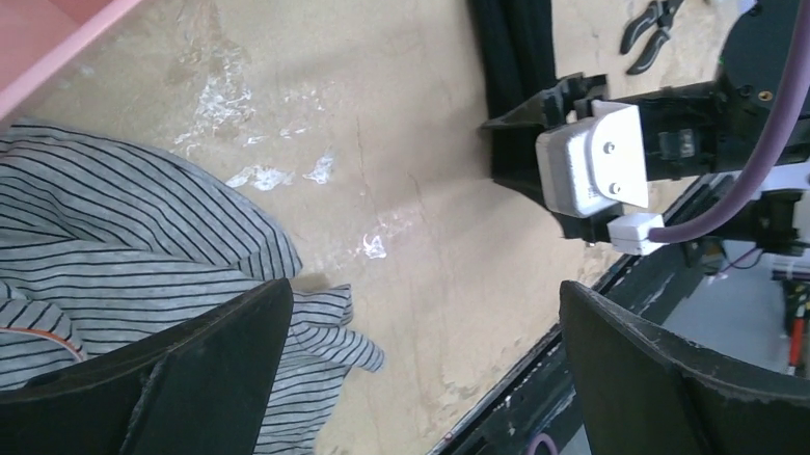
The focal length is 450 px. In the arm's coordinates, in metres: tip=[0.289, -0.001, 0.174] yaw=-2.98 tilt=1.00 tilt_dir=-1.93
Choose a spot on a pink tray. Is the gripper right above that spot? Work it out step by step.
Pink tray: at (65, 0)
Spot straight below the gripper: (273, 250)
Offset right in the image ≈ -0.096 m
Offset up in the image ≈ 0.116 m
Image right, in the arm's axes = (cos(yaw), sin(yaw)) = (cos(-2.98), sin(-2.98)) = (-0.987, -0.161)
Image up, in the arm's axes = (-sin(yaw), cos(yaw)) = (0.161, -0.987)
Move = offset right × image right + offset up × image up = -0.096 × (-0.987, -0.161) + 0.116 × (0.161, -0.987) = (0.113, -0.099) m
Target = tip + move = (0.289, -0.001) + (0.113, -0.099) = (0.402, -0.100) m
Length of the move = √(0.113² + (-0.099)²) = 0.150 m
Lined up (within 0.02 m)? 0.150 ≥ 0.02, so no
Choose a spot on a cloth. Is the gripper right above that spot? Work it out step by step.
Cloth: at (136, 243)
Spot straight below the gripper: (273, 250)
Offset right in the image ≈ -0.070 m
Offset up in the image ≈ 0.007 m
Image right, in the arm's axes = (cos(yaw), sin(yaw)) = (cos(-2.98), sin(-2.98)) = (-0.987, -0.161)
Image up, in the arm's axes = (-sin(yaw), cos(yaw)) = (0.161, -0.987)
Move = offset right × image right + offset up × image up = -0.070 × (-0.987, -0.161) + 0.007 × (0.161, -0.987) = (0.070, 0.004) m
Target = tip + move = (0.289, -0.001) + (0.070, 0.004) = (0.359, 0.003) m
Length of the move = √(0.070² + 0.004²) = 0.070 m
Lined up (within 0.02 m)? 0.070 ≥ 0.02, so no
